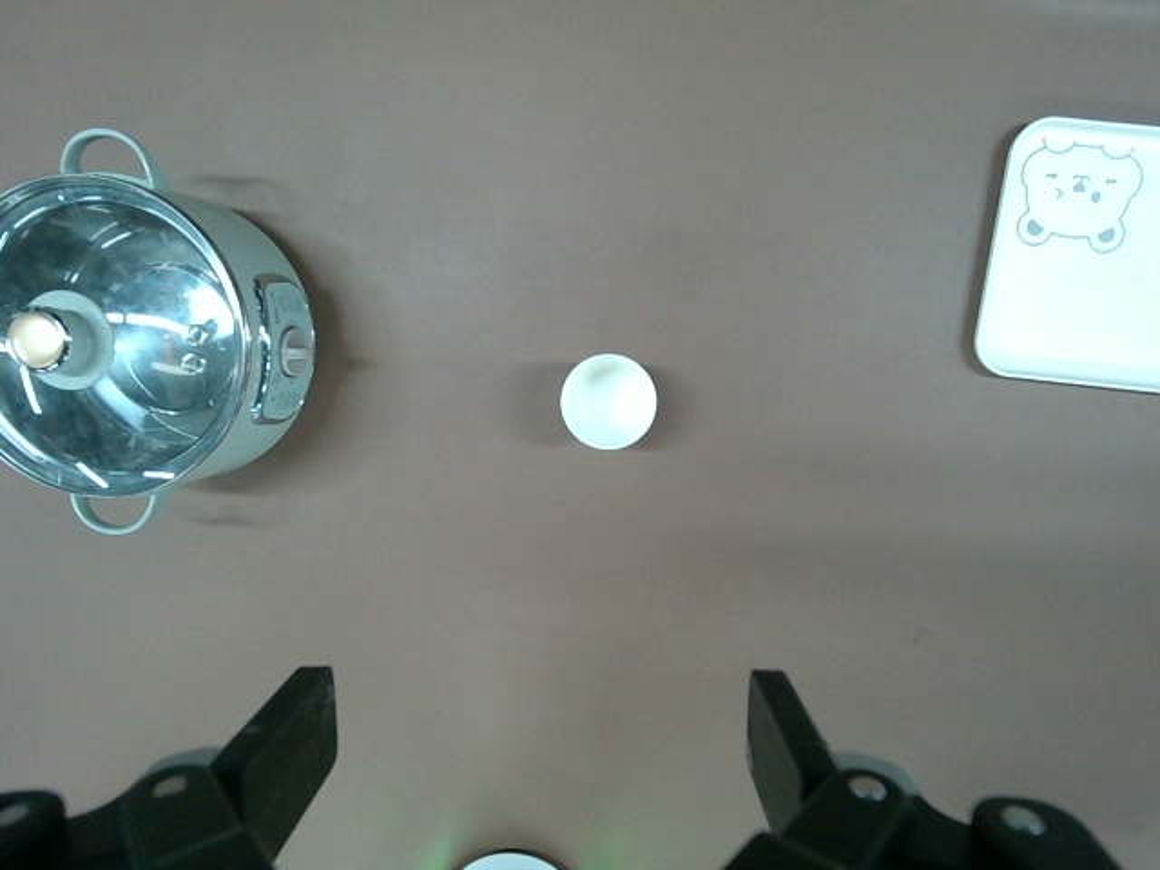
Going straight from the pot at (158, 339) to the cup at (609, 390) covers 38.7cm.
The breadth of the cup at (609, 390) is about 7.7cm.
